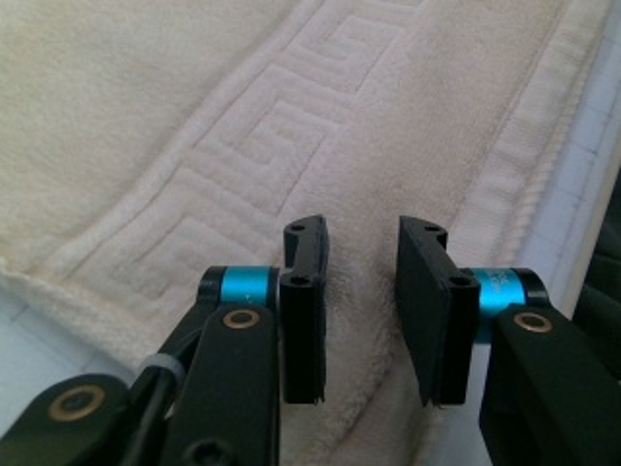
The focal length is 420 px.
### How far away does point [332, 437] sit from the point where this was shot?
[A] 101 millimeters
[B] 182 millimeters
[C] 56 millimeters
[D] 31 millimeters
A

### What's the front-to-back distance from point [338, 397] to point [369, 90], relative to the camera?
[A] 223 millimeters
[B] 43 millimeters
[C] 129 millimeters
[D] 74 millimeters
B

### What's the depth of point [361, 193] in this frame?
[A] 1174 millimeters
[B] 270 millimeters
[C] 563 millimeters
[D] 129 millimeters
D

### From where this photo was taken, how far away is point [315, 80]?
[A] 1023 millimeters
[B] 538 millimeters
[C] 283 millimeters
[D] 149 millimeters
D

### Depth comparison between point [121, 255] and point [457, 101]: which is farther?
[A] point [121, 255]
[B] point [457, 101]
B

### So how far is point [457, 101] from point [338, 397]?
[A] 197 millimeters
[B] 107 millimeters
B

